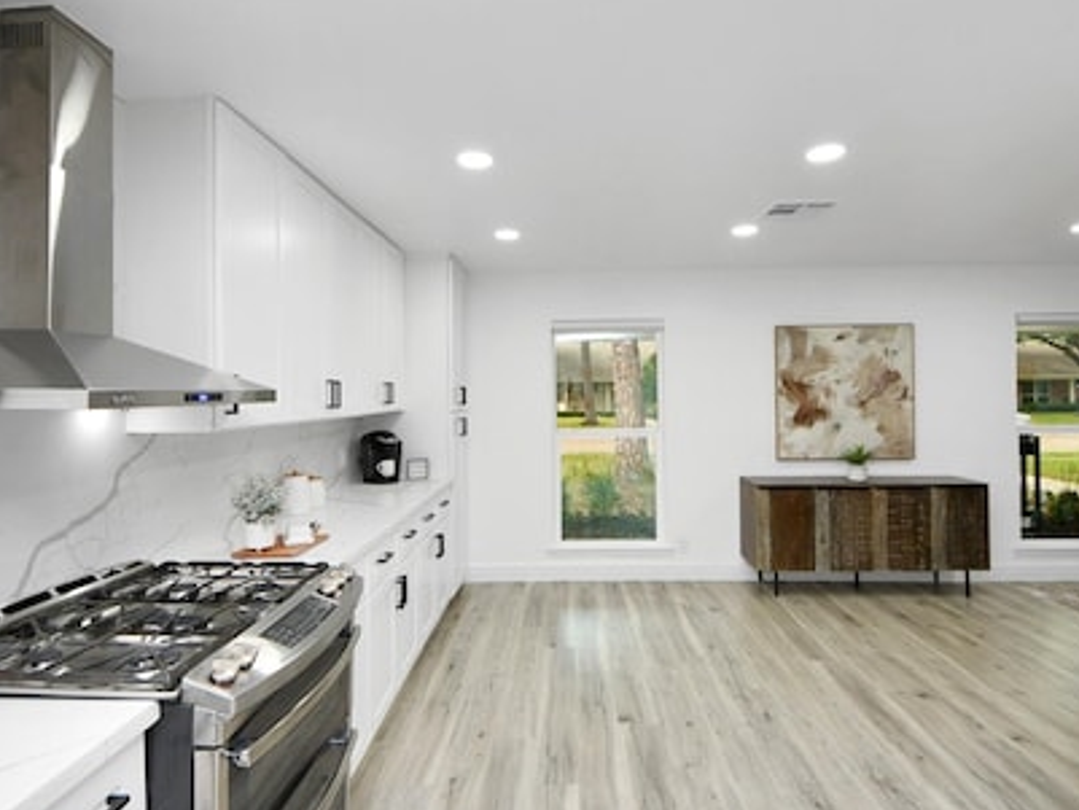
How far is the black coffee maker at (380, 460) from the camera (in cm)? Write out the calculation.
Opposite edges: (380, 429), (380, 484)
Real span ≈ 35.8 cm
Apparent span = 484 − 429 = 55 px
Focal length ≈ 670 px
Distance = focal length × real span ÷ apparent span = 670 × 35.8 ÷ 55 = 436.1 cm
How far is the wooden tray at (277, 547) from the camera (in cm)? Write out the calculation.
Opposite edges: (231, 555), (326, 541)
Real span ≈ 34.3 cm
Apparent span = √((326 − 231)² + (555 − 541)²) = 96 px
Distance = focal length × real span ÷ apparent span = 670 × 34.3 ÷ 96 = 239.4 cm
